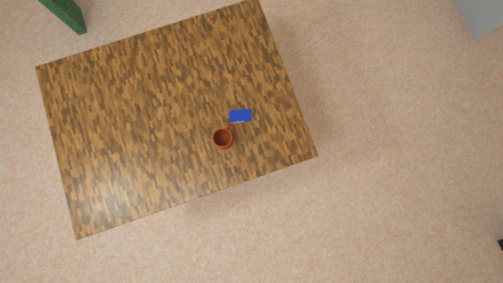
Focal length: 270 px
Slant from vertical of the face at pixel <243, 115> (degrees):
52
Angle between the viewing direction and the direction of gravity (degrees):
9
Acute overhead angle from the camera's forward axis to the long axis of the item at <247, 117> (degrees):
86
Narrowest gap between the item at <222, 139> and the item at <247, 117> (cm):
3.0
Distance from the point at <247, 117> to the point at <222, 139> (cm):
14.0
